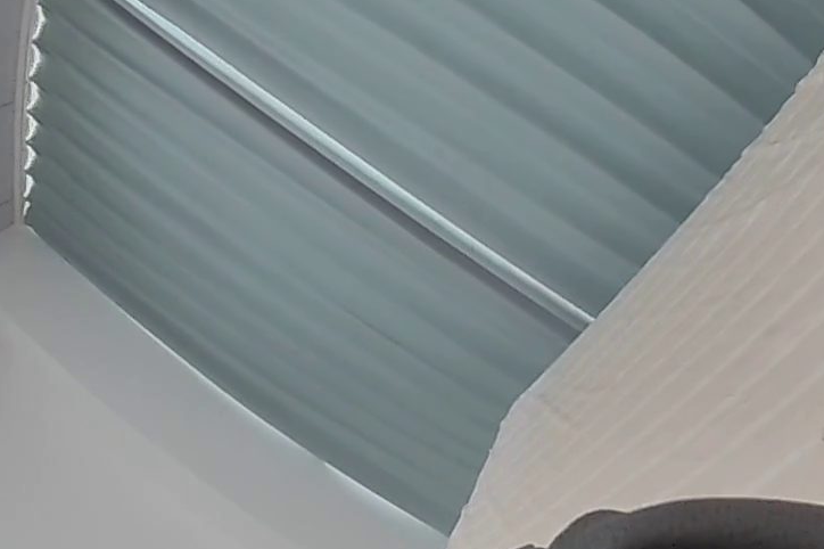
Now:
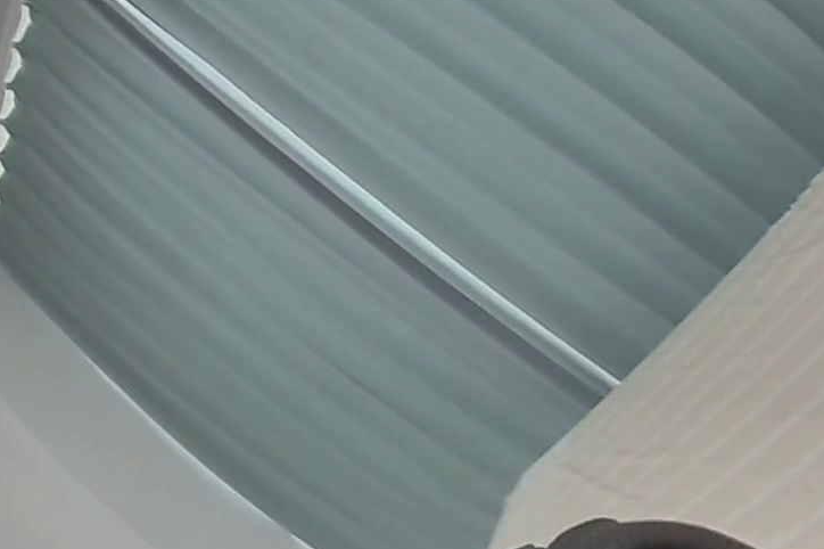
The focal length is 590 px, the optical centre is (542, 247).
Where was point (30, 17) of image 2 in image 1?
[44, 15]
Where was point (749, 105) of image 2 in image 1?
[700, 74]
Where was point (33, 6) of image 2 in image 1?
[46, 5]
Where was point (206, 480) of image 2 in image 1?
[244, 417]
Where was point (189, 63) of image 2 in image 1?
[197, 52]
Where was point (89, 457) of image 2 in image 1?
[138, 405]
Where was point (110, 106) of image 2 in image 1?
[129, 93]
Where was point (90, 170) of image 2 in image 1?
[116, 151]
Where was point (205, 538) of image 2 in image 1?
[246, 469]
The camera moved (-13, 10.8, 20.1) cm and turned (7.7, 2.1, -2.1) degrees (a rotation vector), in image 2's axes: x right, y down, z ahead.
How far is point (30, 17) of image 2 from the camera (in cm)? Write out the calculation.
In image 1: (44, 15)
Lens distortion: too large to triangulate
Estimated depth ≈ 176.3 cm
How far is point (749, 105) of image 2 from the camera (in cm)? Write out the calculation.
In image 1: (700, 74)
Lens distortion: too large to triangulate
Estimated depth ≈ 138.9 cm
